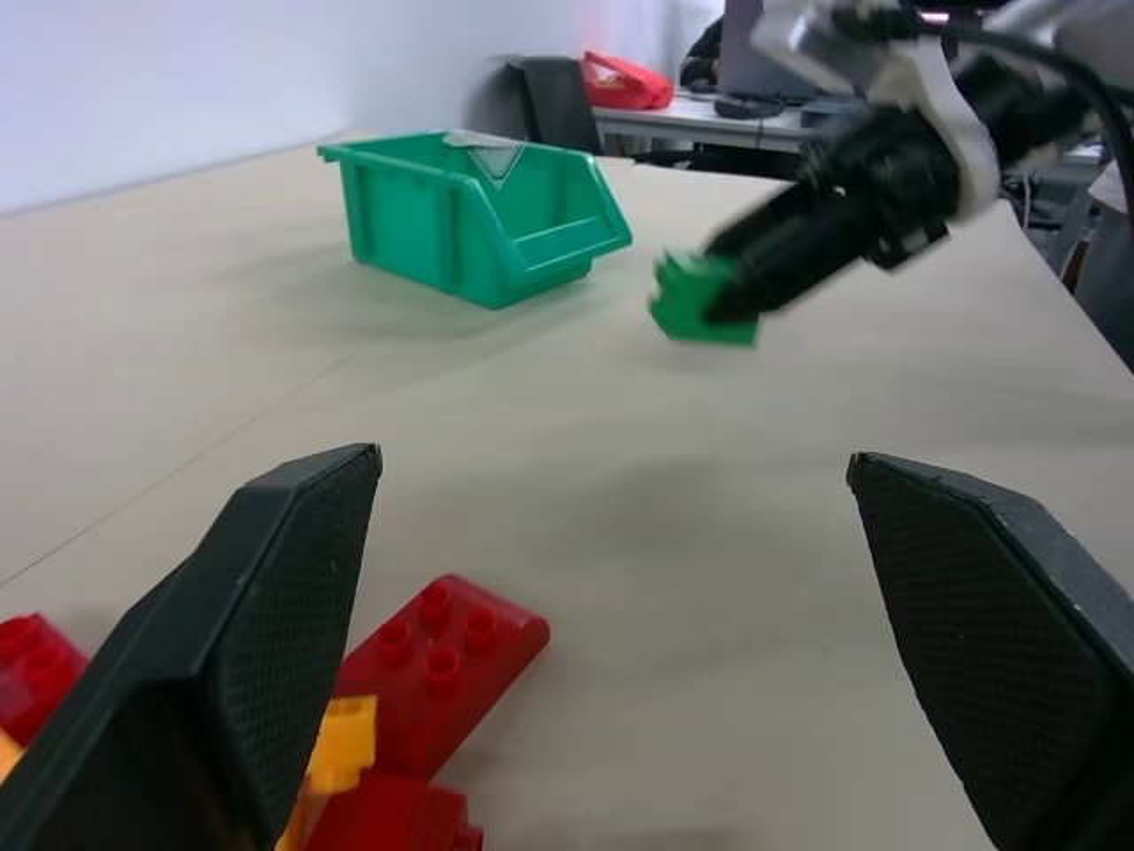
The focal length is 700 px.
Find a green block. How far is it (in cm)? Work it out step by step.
Location: (691, 282)
Edge pixels: (701, 340), (707, 257)
Size in pixels = √((707 - 701)² + (340 - 257)²) = 83 px
Real size ≈ 3.4 cm
Distance = focal length × real size / size in pixels = 700 × 3.4 / 83 = 28.7 cm
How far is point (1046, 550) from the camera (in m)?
0.068
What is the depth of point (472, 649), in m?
0.187
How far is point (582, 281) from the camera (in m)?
0.494
